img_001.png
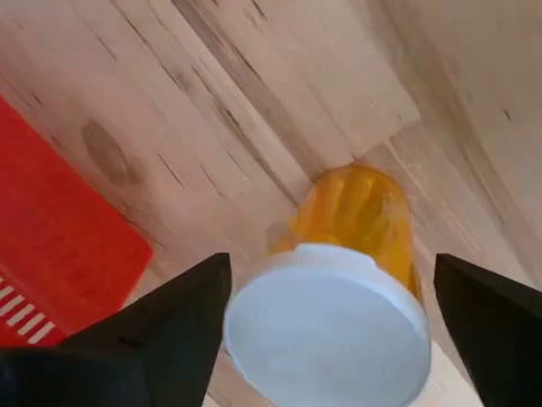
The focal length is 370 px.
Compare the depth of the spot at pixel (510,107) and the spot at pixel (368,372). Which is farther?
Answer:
The spot at pixel (510,107).
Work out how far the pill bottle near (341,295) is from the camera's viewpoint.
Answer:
0.069 meters.
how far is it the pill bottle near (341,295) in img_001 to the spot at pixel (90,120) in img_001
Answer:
0.130 meters.
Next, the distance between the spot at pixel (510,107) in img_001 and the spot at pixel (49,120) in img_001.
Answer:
0.172 meters.
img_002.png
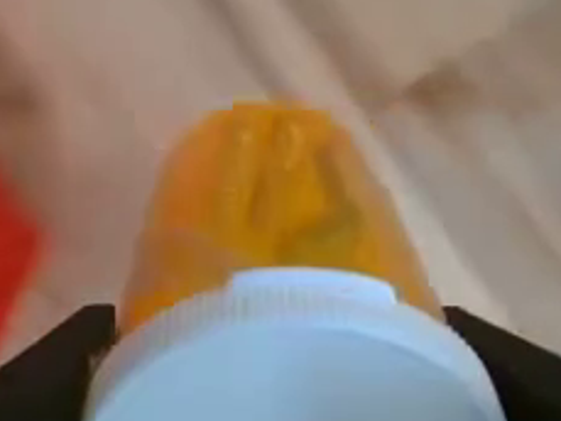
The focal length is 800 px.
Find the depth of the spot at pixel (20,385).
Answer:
0.078 meters.
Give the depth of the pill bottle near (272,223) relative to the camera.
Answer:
0.091 meters.
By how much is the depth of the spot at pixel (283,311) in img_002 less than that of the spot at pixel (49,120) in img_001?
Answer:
0.089 meters.
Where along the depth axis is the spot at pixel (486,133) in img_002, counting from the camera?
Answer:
0.161 meters.
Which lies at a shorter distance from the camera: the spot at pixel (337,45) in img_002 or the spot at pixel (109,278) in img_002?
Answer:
The spot at pixel (337,45) in img_002.
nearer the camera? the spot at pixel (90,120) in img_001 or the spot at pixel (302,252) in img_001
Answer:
The spot at pixel (302,252) in img_001.
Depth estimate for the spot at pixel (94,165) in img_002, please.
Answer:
0.181 meters.
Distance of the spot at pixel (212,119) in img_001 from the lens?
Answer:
0.135 meters.
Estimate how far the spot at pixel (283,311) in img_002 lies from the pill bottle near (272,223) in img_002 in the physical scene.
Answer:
0.021 meters.
